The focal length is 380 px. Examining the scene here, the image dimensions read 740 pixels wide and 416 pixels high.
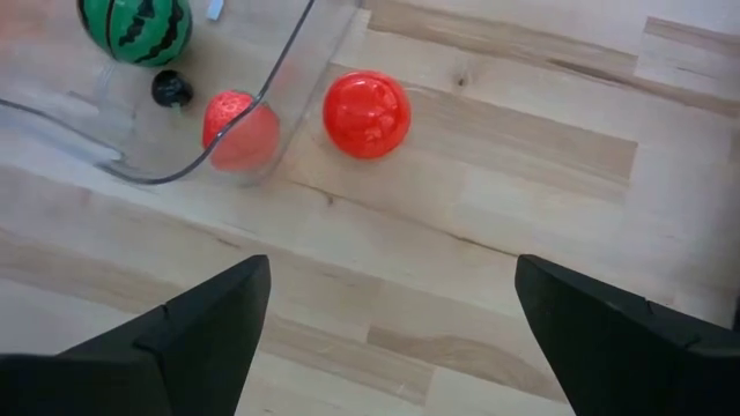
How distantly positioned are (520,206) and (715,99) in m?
0.15

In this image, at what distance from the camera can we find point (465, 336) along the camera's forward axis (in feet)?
0.80

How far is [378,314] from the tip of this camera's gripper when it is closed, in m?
0.15

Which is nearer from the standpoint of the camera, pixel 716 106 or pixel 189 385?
pixel 189 385

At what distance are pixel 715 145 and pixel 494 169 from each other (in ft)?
0.48

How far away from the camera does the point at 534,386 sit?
0.24 meters

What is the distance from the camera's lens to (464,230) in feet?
0.82

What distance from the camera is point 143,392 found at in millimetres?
52

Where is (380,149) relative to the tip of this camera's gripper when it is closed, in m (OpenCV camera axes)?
(-0.002, -0.053, 0.120)

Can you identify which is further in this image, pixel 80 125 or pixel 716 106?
pixel 80 125

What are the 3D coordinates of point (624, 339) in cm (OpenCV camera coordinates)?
(4.9, 2.5, 7.0)

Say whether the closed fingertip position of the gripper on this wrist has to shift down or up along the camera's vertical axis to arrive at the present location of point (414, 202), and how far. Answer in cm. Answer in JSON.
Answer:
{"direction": "up", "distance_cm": 2.1}

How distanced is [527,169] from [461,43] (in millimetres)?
98

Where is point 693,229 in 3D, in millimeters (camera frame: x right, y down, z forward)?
(213, 15, 243)

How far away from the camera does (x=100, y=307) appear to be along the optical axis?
259 mm

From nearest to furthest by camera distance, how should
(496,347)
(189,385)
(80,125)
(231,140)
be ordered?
1. (189,385)
2. (231,140)
3. (496,347)
4. (80,125)

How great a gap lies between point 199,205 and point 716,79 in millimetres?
360

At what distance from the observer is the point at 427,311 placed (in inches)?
9.75

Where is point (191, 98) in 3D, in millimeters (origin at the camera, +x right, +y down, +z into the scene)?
(-122, -75, 260)

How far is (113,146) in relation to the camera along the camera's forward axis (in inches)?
10.51

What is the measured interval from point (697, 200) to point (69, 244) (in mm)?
429

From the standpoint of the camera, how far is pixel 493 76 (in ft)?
0.84

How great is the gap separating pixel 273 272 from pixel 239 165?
75 millimetres

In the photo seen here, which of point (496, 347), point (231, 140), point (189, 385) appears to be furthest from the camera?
point (496, 347)

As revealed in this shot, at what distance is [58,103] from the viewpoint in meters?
0.27

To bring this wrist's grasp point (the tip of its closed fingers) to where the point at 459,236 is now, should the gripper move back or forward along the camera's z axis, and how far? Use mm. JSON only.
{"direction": "forward", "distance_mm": 141}

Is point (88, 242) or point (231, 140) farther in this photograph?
point (88, 242)
